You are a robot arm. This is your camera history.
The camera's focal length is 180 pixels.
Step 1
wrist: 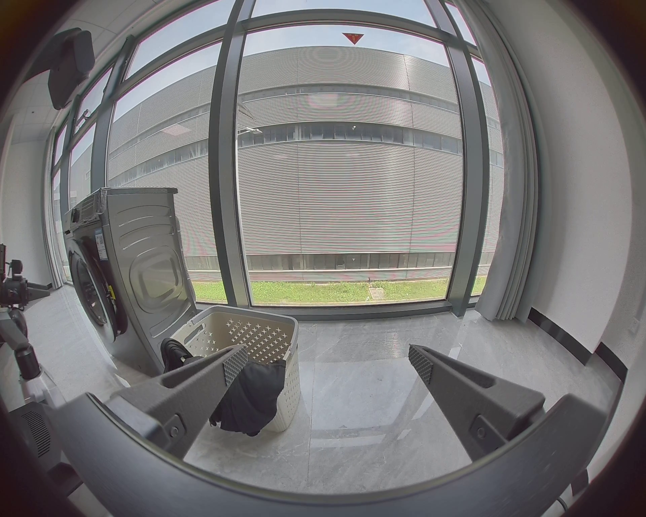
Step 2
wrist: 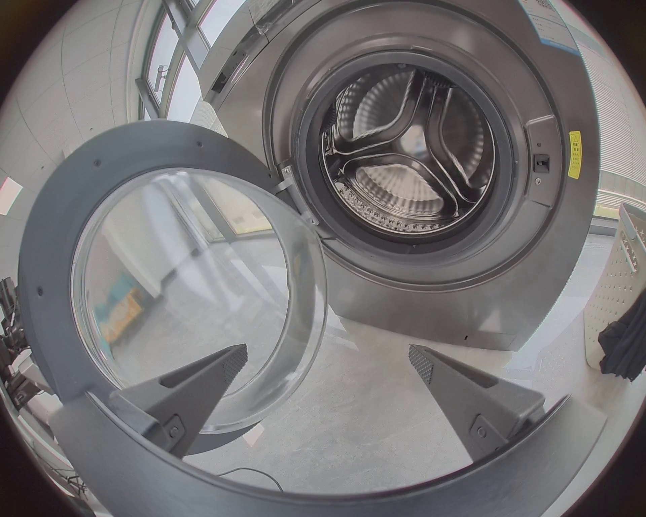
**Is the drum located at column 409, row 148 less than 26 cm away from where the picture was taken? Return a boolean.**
False

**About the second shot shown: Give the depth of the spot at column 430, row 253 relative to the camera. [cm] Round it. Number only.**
26

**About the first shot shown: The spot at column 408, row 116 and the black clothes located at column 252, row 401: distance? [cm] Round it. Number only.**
138

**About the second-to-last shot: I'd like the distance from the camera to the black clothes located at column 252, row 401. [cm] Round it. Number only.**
29

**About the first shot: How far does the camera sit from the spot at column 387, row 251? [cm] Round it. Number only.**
103

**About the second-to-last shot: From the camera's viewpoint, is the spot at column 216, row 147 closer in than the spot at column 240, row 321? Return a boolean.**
False

